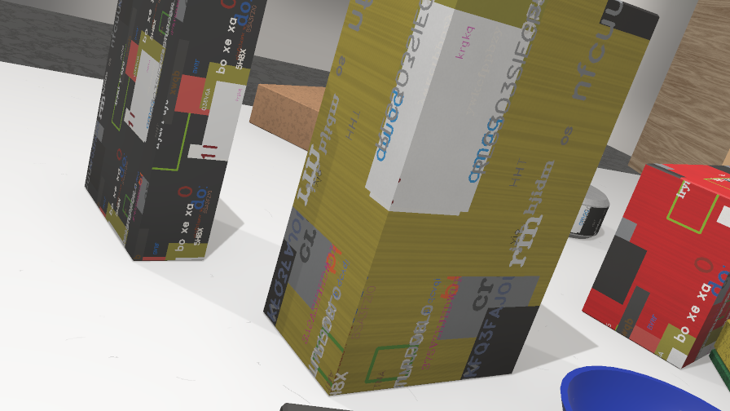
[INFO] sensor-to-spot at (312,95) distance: 64cm
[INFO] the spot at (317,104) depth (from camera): 61cm
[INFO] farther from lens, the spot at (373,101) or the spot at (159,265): The spot at (159,265)
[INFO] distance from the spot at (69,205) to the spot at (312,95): 31cm
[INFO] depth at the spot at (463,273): 29cm
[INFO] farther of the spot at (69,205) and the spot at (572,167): The spot at (69,205)
